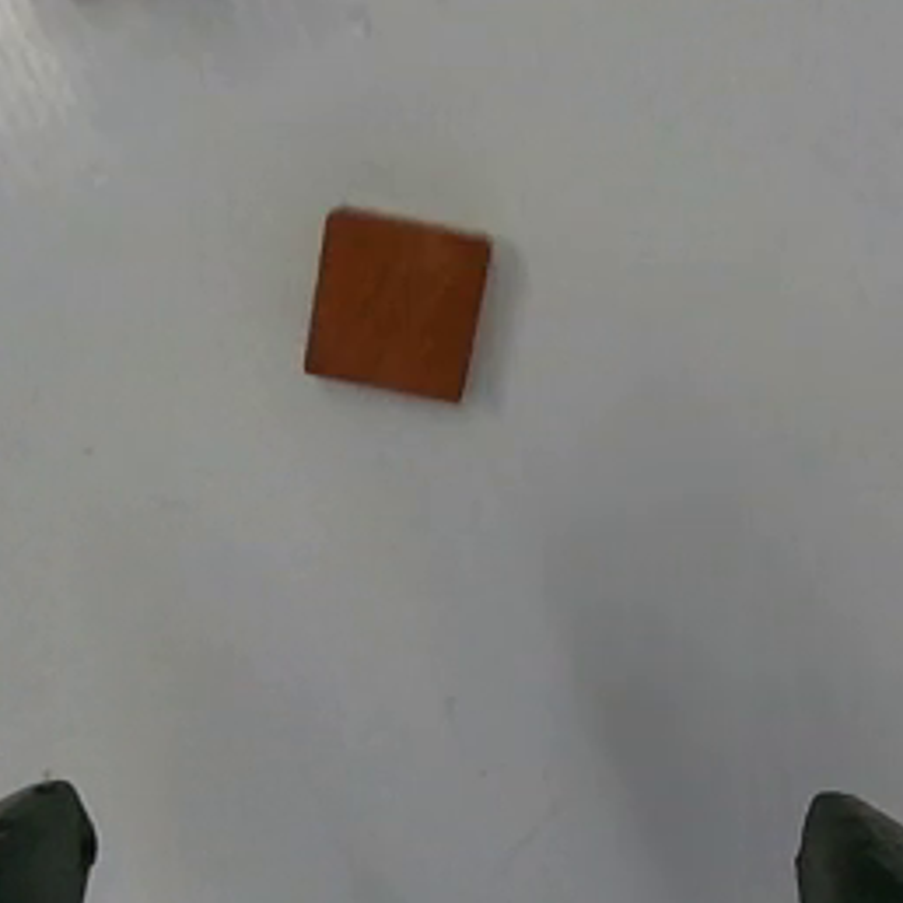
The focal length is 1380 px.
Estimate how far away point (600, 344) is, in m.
0.263
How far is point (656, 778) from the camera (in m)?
0.298
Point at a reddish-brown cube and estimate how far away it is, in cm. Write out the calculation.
Location: (397, 306)
Opposite edges: (379, 391), (411, 223)
Apparent size = sqrt((411 - 379)**2 + (391 - 223)**2) = 171 px
Actual size ~ 3.0 cm
Distance from the camera = focal length * actual size / apparent size = 1380 * 3.0 / 171 = 24.2 cm
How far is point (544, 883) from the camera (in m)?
0.308
